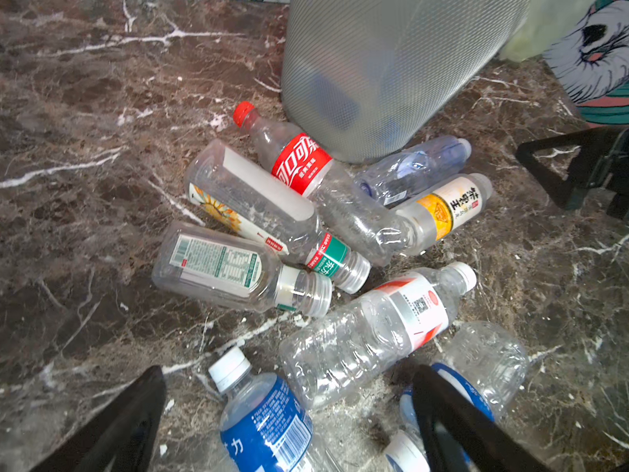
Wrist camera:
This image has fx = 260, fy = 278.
Let me know the depth of the point at column 223, row 99. -> 35.6 cm
Determine the distance from the red-and-white-labelled bottle located at column 385, row 323 to the blue-labelled bottle located at column 267, row 421. -> 12.4 cm
Looking at this photo, is the red-and-white-labelled bottle located at column 385, row 323 or the blue-labelled bottle located at column 267, row 421 farther from where the picture was taken? -> The red-and-white-labelled bottle
Compare the point at column 236, row 18 with the point at column 177, row 207: which one is closer to the camera? -> The point at column 177, row 207
How far off is the point at column 219, row 142 from whoever took this picture? -> 25.8 cm
Estimate the real-world distance between the point at column 177, row 207 and the point at column 504, row 288. -> 42.7 cm
Between the point at column 363, row 231 and the point at column 445, row 246, which is nearer the lens? -> The point at column 363, row 231
